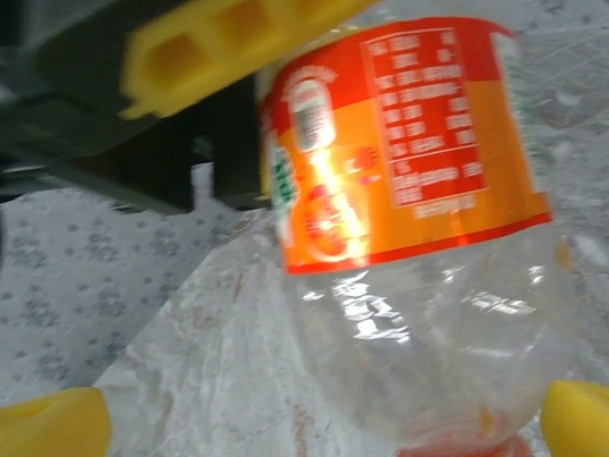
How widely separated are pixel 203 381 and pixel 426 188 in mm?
444

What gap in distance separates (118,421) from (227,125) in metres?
0.502

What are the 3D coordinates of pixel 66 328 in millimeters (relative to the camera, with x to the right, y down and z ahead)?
(-331, 139, 622)

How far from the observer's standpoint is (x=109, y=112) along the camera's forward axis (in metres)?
0.071

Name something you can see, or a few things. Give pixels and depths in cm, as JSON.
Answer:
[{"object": "orange-labelled bottle", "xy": [411, 191], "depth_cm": 7.8}]

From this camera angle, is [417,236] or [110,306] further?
[110,306]

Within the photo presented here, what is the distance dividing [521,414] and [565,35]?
0.519m

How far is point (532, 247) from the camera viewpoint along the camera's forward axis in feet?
0.282

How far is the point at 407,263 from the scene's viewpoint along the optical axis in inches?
3.21

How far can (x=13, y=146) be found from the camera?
0.075 metres

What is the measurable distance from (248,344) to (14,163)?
39.9cm

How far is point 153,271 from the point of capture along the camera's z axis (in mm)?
667

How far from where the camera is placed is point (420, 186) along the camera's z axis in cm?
7.8

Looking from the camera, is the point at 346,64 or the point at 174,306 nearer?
the point at 346,64

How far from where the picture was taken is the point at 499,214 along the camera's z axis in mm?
80

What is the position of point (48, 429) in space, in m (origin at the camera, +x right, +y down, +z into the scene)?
(-0.044, 0.034, 0.076)

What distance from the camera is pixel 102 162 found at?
0.094m

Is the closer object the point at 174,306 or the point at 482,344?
the point at 482,344
